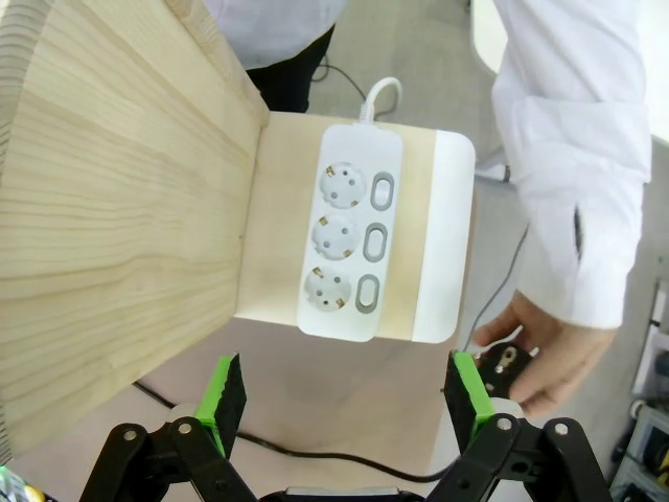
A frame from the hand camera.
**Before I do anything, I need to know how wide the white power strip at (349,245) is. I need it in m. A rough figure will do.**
The span of the white power strip at (349,245) from edge to edge is 0.07 m.

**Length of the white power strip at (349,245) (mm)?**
The physical length of the white power strip at (349,245) comes to roughly 178 mm.

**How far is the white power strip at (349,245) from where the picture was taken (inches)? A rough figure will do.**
Relative to the camera, the white power strip at (349,245) sits at a depth of 12 in.

